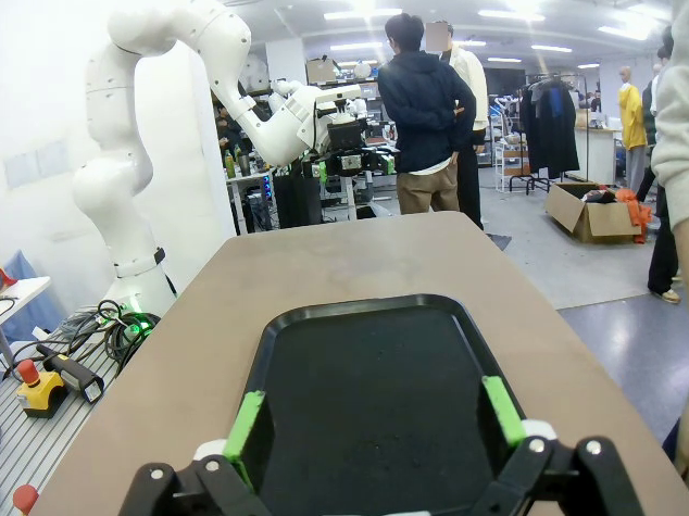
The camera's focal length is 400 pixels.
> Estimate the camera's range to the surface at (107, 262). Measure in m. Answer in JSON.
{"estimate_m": 1.984}
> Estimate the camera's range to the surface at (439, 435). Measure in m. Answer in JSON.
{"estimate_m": 0.303}
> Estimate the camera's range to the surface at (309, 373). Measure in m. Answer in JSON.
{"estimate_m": 0.413}
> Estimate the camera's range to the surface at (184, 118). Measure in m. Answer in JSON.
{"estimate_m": 1.726}
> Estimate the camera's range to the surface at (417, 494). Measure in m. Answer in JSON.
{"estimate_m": 0.251}
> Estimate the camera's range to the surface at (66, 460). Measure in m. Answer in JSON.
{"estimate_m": 0.301}
